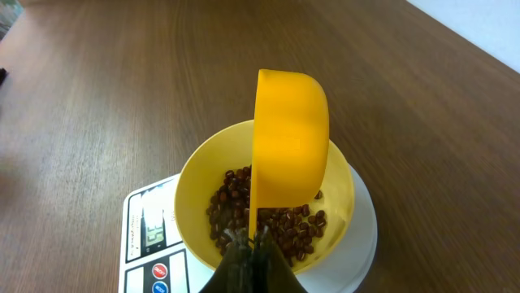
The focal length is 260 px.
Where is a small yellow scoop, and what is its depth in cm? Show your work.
Location: (291, 110)
Edge pixels: (253, 153), (327, 157)
Size in the image = sqrt((327 - 253)**2 + (157 - 153)**2) = 74 px
Actual size ~ 2.8 cm
Depth = focal length * actual size / size in the image = 260 * 2.8 / 74 = 9.8 cm
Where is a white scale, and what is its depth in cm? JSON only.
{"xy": [161, 268], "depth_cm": 21.5}
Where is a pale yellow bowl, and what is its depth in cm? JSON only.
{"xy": [223, 155], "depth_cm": 21.7}
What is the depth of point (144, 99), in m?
0.390
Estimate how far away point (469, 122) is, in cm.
29.1
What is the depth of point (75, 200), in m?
0.293
